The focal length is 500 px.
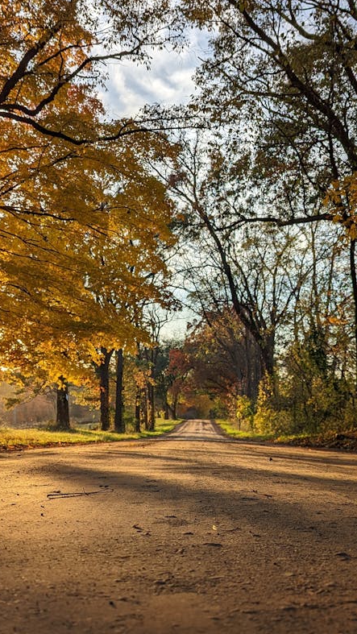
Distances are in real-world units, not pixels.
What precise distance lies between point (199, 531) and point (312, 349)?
13.6m

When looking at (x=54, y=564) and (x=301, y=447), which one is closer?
(x=54, y=564)

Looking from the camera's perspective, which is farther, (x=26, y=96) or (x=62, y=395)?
(x=62, y=395)

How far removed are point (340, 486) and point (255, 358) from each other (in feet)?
102

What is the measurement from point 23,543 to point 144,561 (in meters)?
0.61

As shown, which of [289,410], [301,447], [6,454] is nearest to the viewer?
[6,454]

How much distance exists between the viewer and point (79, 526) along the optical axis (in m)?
2.39

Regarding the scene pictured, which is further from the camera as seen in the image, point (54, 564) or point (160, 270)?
point (160, 270)

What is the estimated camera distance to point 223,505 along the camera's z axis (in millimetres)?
2953

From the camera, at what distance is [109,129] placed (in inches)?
418

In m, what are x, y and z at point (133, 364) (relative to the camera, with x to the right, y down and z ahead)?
(-2.62, 2.91, 29.40)

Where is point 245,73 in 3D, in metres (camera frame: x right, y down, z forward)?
(1.75, -6.14, 13.77)

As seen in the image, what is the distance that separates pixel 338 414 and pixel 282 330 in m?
11.2

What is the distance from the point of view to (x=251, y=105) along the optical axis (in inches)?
548

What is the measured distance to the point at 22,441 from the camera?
11829mm

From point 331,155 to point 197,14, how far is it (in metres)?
4.34

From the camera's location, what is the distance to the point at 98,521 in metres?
2.50

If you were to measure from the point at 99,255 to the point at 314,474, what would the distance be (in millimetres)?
7493

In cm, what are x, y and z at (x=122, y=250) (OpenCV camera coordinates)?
(-117, -133, 1092)

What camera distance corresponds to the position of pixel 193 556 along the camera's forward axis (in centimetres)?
187

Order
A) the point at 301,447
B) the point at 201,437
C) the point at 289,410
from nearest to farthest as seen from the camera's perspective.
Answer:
the point at 301,447 → the point at 289,410 → the point at 201,437

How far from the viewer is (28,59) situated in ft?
31.7

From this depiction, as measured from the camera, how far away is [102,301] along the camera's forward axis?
10.7m
